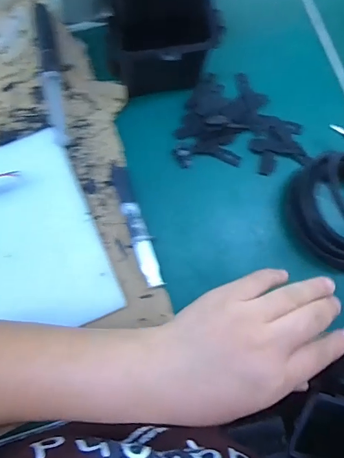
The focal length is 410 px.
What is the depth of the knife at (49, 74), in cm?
43.6
